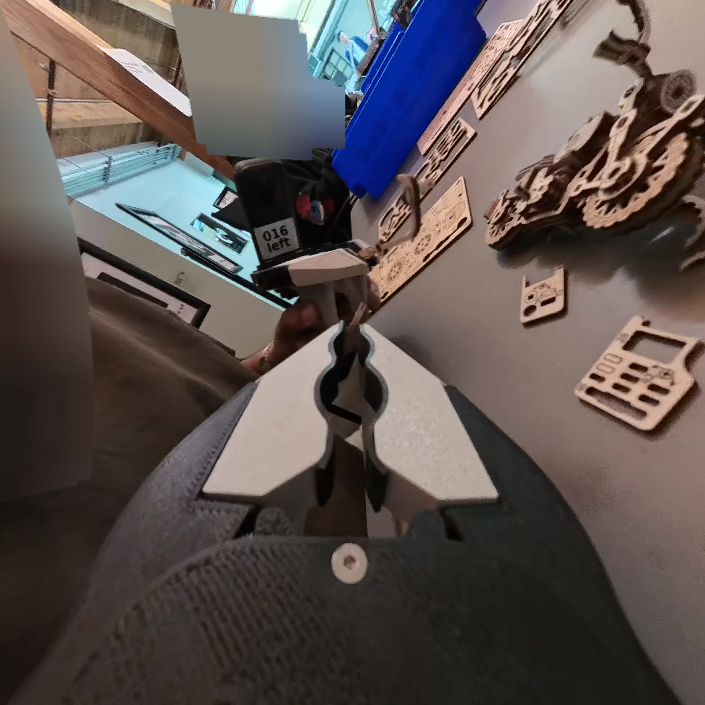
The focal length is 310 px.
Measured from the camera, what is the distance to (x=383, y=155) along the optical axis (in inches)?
20.76

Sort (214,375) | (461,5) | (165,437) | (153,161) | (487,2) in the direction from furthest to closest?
(153,161), (487,2), (461,5), (214,375), (165,437)

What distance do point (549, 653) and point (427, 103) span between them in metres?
0.63

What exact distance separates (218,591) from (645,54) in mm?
207

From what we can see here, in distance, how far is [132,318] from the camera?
0.30 m

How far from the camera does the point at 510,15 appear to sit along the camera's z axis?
0.41 m

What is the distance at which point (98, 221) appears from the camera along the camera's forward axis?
3.63 meters

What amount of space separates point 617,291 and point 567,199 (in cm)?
4.7

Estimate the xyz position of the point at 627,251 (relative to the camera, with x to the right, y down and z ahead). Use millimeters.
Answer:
(122, -45, 136)

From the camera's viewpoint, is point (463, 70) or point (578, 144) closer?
point (578, 144)

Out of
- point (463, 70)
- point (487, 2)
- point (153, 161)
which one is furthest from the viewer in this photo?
point (153, 161)

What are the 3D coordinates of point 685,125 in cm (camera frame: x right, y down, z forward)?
(10.8, -7.4, 9.9)

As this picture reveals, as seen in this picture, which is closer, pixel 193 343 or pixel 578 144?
pixel 578 144

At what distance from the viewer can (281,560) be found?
5.0 cm

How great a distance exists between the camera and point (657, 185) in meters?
0.10

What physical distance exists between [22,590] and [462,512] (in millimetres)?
211

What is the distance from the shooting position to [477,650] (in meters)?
0.04

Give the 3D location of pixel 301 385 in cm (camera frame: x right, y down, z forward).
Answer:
(-1.6, 1.0, 9.4)

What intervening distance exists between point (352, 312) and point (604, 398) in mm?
166

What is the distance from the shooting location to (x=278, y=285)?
0.23m

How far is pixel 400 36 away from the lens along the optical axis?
939 millimetres

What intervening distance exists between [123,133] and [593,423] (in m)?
6.70

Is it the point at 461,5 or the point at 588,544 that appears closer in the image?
the point at 588,544
